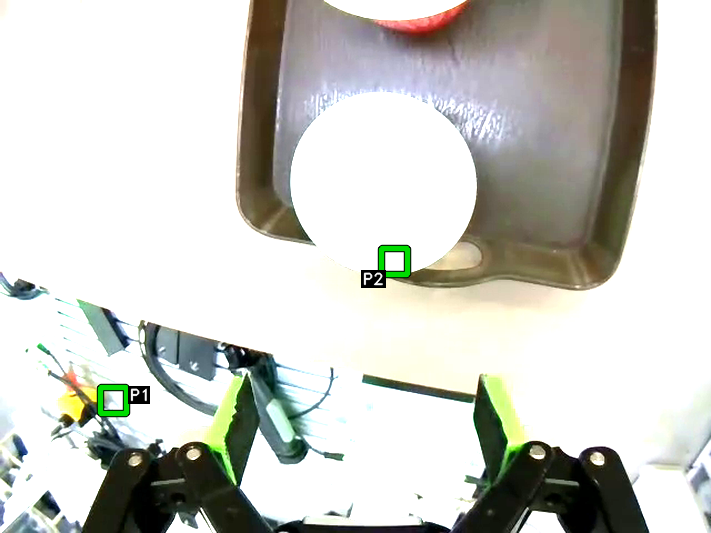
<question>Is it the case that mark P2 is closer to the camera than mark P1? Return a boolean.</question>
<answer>True</answer>
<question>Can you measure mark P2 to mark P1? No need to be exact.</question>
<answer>About 72 cm.</answer>
